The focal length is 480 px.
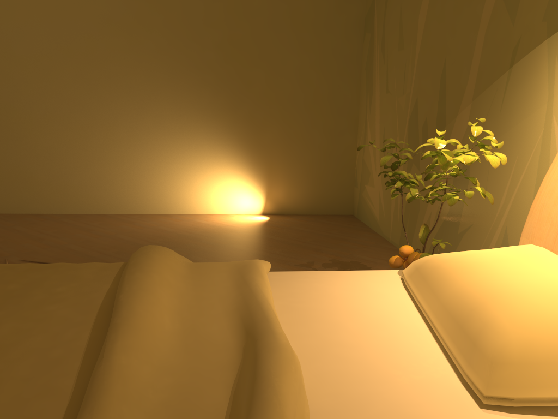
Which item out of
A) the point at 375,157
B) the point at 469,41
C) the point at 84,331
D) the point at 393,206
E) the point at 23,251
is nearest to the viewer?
the point at 84,331

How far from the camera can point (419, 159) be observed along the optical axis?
10.4 feet

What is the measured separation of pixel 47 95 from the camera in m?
4.12

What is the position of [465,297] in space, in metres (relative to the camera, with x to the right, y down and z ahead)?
(0.47, 0.22, 1.22)

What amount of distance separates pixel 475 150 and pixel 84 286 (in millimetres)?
1994

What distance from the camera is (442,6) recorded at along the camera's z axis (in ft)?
9.43

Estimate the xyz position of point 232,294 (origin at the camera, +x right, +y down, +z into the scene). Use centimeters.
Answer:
(-13, 24, 138)

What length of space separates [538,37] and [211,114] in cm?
287

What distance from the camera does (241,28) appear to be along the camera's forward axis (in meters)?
4.22

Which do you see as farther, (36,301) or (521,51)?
(521,51)

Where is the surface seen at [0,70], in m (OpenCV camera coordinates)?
(-2.33, -1.16, 4.04)

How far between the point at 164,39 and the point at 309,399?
151 inches

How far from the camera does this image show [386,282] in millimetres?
1645

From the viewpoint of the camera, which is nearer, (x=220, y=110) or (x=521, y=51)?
(x=521, y=51)

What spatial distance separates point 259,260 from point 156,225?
2560mm

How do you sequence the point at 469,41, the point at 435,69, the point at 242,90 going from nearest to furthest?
the point at 469,41, the point at 435,69, the point at 242,90

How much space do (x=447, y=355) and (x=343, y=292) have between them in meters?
0.44

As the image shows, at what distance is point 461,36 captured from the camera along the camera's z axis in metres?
2.64

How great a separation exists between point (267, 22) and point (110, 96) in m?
1.51

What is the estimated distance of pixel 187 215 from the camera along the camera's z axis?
4.41 m

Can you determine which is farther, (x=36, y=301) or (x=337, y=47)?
(x=337, y=47)

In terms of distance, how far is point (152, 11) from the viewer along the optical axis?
4.10 metres

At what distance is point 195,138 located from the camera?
4.35 m
